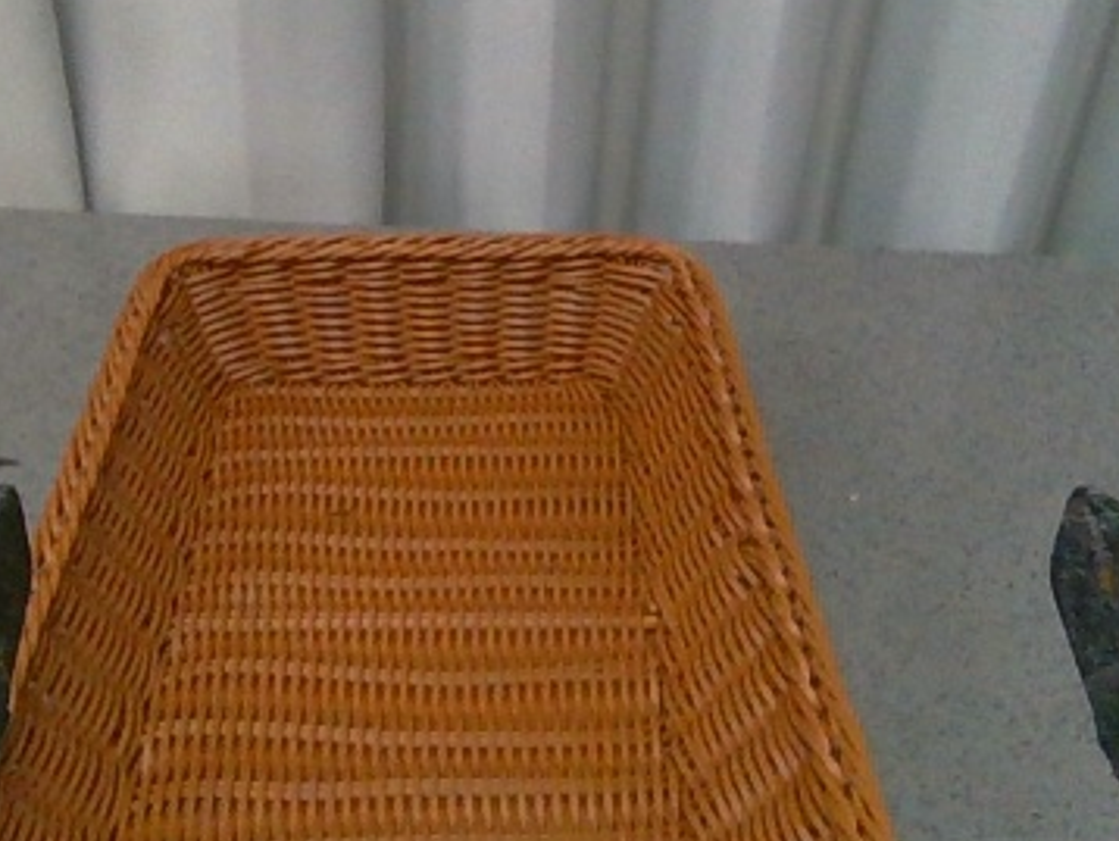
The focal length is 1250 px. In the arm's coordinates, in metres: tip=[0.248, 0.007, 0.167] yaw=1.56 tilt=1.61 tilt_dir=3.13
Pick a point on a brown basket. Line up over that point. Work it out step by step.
Brown basket: at (414, 573)
Spot straight below the gripper: below the picture
Error right in the picture ≈ -0.016 m
Error up in the picture ≈ 0.267 m
Picture right, in the arm's axes = (cos(yaw), sin(yaw)) = (cos(1.56), sin(1.56)) = (0.011, 1.000)
Picture up, in the arm's axes = (-sin(yaw), cos(yaw)) = (-1.000, 0.011)
Move = error right × picture right + error up × picture up = -0.016 × (0.011, 1.000) + 0.267 × (-1.000, 0.011) = (-0.267, -0.013) m
Target = tip + move = (0.248, 0.007) + (-0.267, -0.013) = (-0.019, -0.006) m
Distance to move = √((-0.267)² + (-0.013)²) = 0.267 m
Already lined up (within 0.02 m)? 0.267 ≥ 0.02, so no
